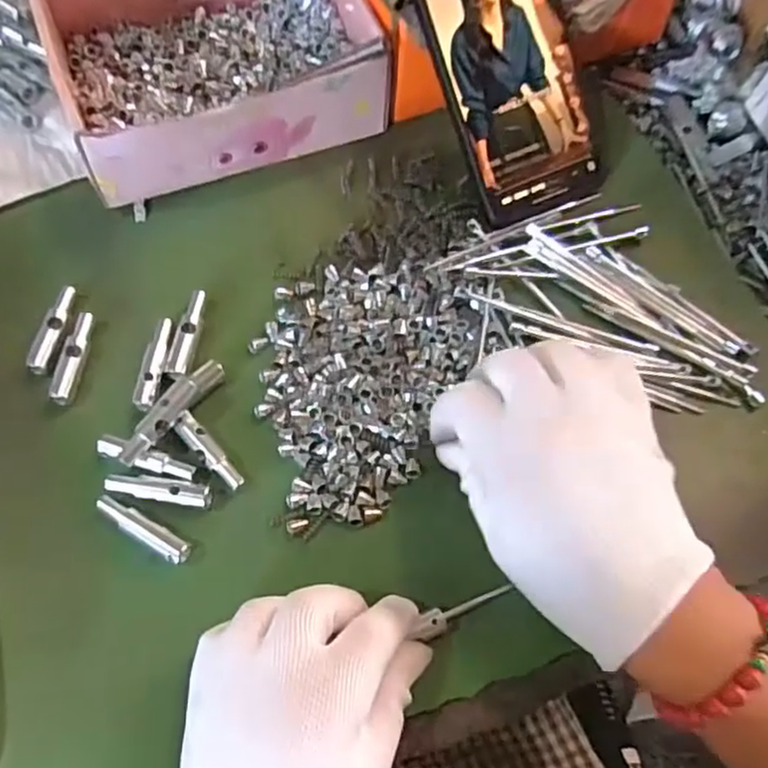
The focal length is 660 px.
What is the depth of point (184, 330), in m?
0.349
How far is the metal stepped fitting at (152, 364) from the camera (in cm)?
35.0
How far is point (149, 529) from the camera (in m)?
0.316
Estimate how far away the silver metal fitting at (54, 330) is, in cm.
35.5
